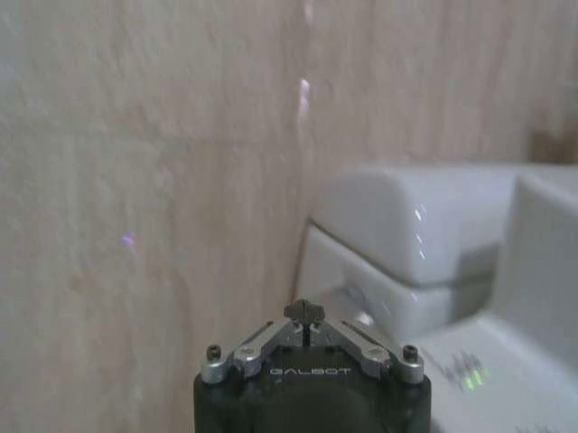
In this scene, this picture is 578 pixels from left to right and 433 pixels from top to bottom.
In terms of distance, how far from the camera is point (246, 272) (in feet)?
1.103

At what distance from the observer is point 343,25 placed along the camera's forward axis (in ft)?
1.169

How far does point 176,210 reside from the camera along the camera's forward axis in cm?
29.2

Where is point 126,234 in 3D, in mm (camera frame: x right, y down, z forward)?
(-153, 8, 274)

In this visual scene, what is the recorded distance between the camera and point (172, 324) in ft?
0.990

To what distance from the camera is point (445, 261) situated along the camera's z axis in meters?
0.227

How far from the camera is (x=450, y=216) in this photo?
0.231 meters

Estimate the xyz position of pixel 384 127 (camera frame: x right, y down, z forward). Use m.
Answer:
(0.132, -0.102, 0.412)

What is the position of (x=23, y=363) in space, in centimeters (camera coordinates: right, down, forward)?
(-22.5, 8.8, 24.7)

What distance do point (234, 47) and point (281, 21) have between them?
0.060 meters

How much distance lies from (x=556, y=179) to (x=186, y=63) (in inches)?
11.69

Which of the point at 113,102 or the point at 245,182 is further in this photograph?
the point at 245,182

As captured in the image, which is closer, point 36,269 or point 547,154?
point 36,269

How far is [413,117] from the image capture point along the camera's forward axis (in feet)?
1.431

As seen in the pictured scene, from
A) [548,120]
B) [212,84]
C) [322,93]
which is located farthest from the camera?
[548,120]

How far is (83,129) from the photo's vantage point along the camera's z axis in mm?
249

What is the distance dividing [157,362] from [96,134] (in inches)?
6.82

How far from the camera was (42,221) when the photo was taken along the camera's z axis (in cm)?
24.3

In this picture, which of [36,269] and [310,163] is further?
[310,163]

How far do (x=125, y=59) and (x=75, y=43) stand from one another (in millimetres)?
36

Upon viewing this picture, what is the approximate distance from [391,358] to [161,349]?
25.2 centimetres

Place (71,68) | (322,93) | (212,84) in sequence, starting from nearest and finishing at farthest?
1. (71,68)
2. (212,84)
3. (322,93)

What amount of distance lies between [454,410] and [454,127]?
0.447 metres
